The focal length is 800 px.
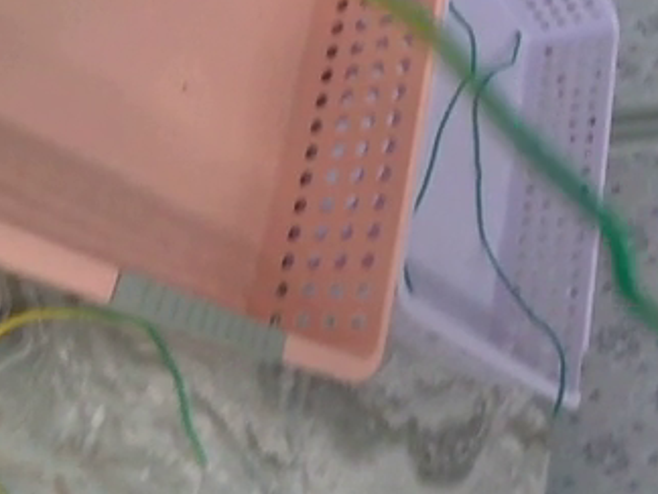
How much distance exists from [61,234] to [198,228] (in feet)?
0.227

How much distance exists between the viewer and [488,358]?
44.3cm

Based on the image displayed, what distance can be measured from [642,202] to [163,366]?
0.620 m

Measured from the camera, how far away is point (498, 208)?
0.630 m

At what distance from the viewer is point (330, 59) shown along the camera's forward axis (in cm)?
43.5

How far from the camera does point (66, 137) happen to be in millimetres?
334

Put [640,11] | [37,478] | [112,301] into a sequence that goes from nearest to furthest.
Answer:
[112,301] → [37,478] → [640,11]

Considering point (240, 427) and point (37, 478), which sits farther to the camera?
point (240, 427)

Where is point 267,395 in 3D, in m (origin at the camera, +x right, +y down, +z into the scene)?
(-0.031, 0.077, 0.422)

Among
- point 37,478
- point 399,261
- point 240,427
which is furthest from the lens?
point 240,427

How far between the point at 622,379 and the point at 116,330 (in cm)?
57.0

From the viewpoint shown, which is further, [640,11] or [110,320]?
[640,11]

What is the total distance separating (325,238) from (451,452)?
248 mm

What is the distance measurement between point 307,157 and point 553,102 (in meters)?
0.314

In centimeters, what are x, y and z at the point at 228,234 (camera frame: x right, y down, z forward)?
(-4.7, -0.6, 40.0)

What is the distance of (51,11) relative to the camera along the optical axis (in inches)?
13.01

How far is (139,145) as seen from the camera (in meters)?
0.361

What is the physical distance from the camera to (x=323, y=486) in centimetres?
45.5

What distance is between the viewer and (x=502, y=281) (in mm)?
616

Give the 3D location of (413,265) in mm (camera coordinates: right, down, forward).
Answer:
(57, 12, 530)

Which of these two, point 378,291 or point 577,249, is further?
point 577,249

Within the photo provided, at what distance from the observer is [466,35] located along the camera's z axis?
0.597 metres

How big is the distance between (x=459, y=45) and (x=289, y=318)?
0.962 ft
